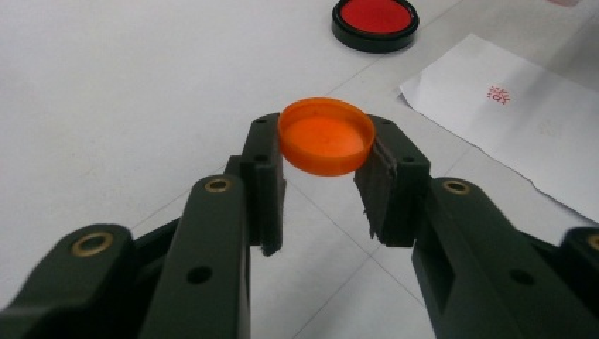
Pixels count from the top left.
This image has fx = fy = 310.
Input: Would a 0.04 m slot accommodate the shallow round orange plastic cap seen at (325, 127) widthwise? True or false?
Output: True.
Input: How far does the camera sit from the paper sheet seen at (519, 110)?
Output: 20.4 cm.
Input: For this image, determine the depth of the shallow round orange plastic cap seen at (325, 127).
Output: 8.1 cm.
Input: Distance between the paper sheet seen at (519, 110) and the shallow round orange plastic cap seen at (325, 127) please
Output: 18.8 cm.
